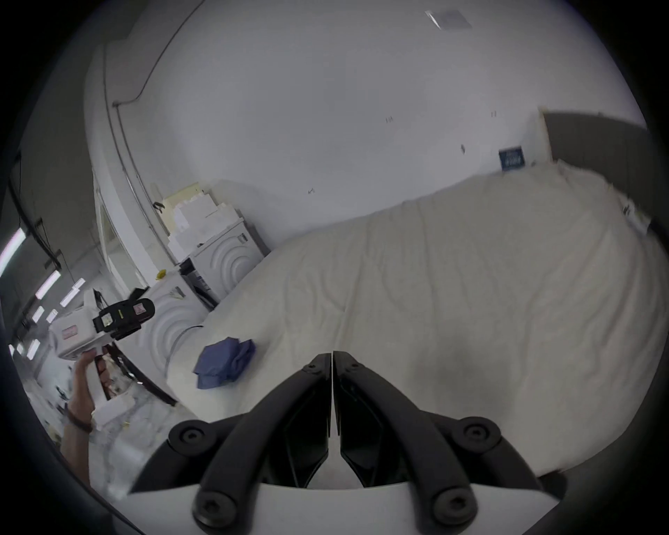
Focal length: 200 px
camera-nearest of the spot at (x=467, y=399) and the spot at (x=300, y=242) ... spot at (x=467, y=399)
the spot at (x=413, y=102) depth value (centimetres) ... 76.9
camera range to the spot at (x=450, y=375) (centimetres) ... 25.5
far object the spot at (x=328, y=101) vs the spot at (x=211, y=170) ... spot at (x=211, y=170)
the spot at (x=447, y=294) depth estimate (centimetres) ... 39.1
